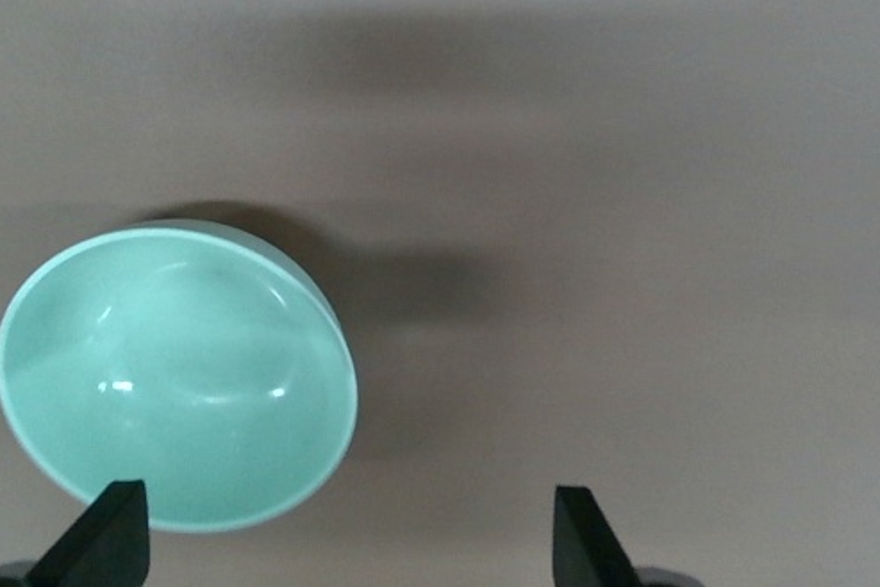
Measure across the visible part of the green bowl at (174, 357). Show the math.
True size ≈ 13.4 cm
Edge pixels: (3, 410), (347, 348)
Apparent size = √((347 - 3)² + (410 - 348)²) = 350 px
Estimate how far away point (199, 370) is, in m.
0.309
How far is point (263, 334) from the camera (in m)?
0.301
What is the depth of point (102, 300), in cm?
28.6
